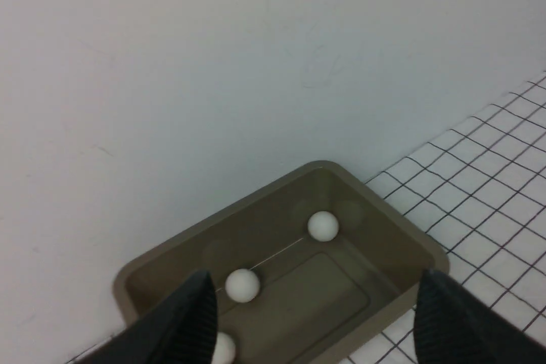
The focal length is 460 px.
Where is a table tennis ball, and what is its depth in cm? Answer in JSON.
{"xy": [322, 223], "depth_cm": 58.7}
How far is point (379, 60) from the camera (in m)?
0.548
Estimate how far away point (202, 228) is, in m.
0.523
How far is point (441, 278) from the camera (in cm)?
10.8
